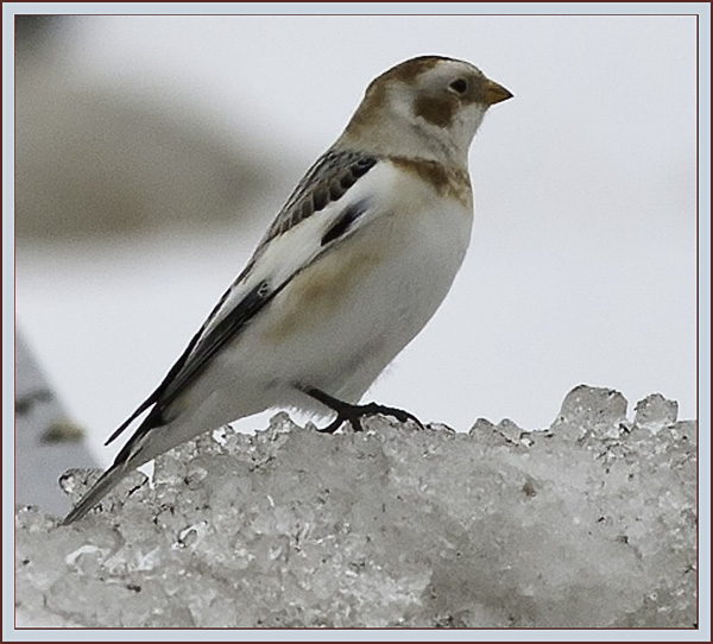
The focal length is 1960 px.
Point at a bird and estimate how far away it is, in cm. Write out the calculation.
Location: (333, 270)
Edges: (69, 523), (490, 81)
Apparent size = sqrt((490 - 69)^2 + (523 - 81)^2) = 610 px
Physical size: about 15.3 cm
Depth = focal length * physical size / apparent size = 1960 * 15.3 / 610 = 49.2 cm
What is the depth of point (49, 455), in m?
0.520
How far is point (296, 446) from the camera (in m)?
0.462
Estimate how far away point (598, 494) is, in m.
0.455
